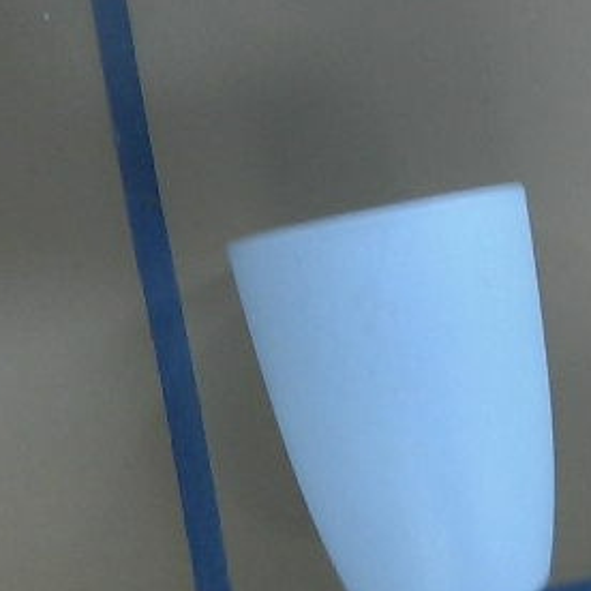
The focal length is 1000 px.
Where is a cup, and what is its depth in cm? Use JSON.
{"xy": [395, 315], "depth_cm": 23.3}
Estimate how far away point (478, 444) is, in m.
0.241
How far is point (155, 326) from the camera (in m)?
0.296
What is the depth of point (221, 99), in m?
0.300
